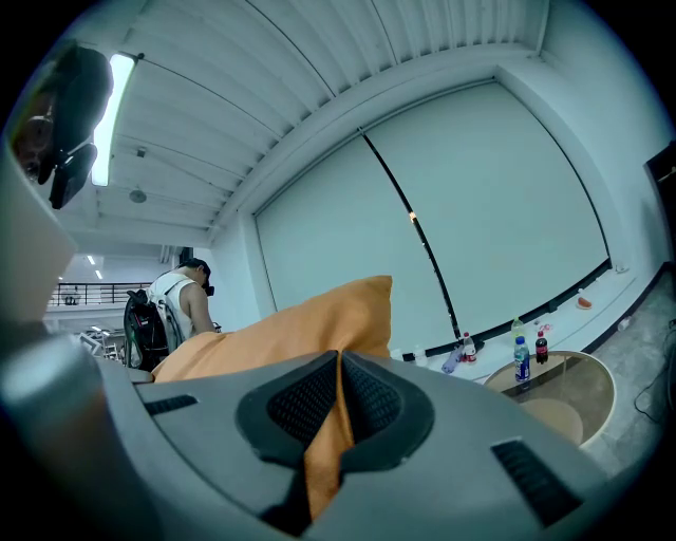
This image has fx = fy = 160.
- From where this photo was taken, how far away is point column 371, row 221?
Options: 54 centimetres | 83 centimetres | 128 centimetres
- 128 centimetres
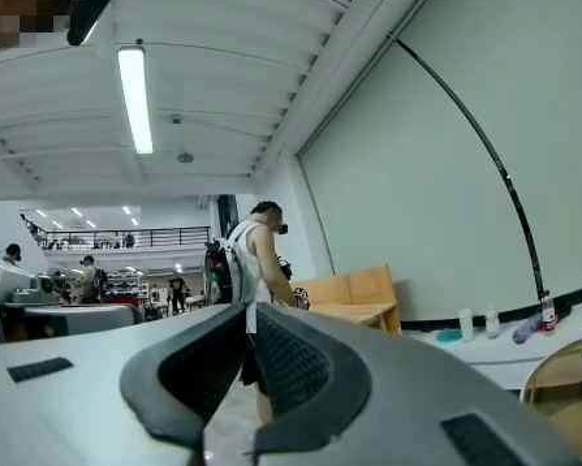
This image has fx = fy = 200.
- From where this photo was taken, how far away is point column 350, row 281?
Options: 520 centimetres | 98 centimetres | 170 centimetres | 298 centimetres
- 170 centimetres
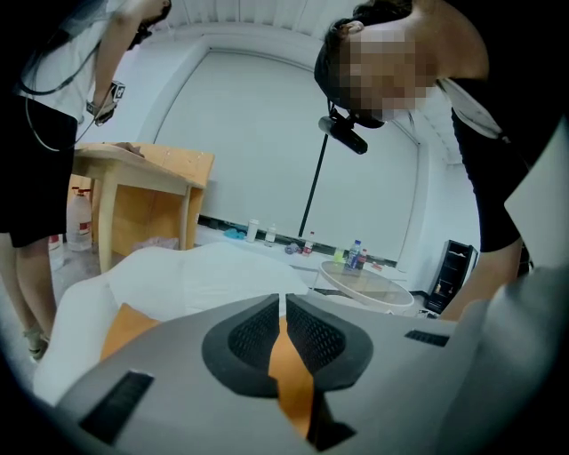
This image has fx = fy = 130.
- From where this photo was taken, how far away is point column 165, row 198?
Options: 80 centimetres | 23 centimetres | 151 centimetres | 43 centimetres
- 80 centimetres
